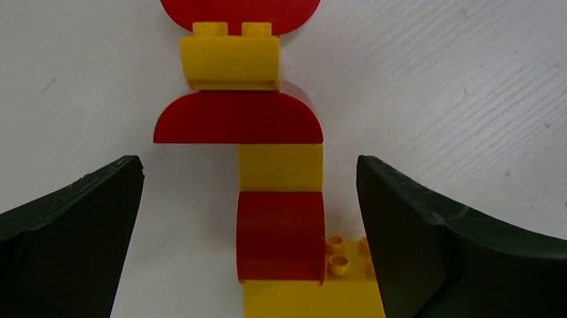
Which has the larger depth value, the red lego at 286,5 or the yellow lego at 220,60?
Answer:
the red lego
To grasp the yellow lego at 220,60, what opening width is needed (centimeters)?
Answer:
1.8 cm
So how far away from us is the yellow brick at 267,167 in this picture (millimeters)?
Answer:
158 mm
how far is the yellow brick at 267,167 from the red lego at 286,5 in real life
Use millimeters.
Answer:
61 mm
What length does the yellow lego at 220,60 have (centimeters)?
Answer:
3.2 cm
